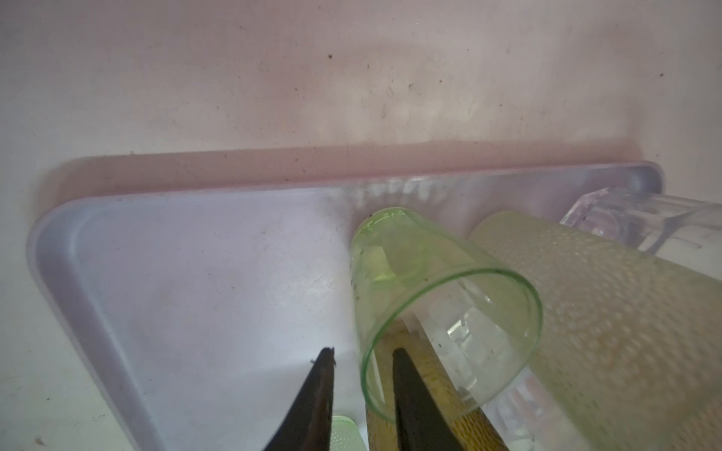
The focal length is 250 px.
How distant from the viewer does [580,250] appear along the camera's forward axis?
0.118m

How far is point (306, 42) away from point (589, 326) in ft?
0.545

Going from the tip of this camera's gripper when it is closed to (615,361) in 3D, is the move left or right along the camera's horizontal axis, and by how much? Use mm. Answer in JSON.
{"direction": "right", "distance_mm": 95}

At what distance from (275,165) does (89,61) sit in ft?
0.250

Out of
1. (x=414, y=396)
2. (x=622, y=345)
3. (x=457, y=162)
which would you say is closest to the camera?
(x=414, y=396)

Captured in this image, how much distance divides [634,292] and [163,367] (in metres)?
0.244

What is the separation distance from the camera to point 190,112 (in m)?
0.111

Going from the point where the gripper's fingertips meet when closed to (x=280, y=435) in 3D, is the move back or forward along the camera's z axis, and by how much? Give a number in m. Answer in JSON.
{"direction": "back", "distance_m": 0.036}

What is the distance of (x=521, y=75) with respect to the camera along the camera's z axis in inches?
5.53

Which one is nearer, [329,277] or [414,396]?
[414,396]

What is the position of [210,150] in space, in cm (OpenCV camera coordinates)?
(-7.1, -3.2, 11.9)

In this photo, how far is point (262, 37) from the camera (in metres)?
0.108

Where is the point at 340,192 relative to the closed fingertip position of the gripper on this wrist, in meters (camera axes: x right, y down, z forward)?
(-0.012, -0.066, 0.046)

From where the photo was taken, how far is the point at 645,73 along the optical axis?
0.160 m

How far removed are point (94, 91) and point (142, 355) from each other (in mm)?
136

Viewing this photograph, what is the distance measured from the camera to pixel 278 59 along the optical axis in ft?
0.368

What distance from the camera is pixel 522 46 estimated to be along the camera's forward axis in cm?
13.5

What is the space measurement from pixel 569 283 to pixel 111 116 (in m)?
0.211

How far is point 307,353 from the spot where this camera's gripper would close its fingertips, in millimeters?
102

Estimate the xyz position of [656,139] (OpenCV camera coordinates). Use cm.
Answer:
(21.2, -5.6, 18.1)

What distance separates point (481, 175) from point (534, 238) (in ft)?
0.147

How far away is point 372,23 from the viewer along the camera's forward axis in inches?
4.56

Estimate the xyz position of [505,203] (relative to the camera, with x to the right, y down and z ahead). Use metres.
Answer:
(0.096, -0.012, 0.169)

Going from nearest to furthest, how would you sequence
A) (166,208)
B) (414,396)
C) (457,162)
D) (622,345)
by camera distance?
(414,396) < (622,345) < (166,208) < (457,162)

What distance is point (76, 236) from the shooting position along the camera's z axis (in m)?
0.119

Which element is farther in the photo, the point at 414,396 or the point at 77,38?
the point at 77,38

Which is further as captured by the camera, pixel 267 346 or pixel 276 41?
pixel 267 346
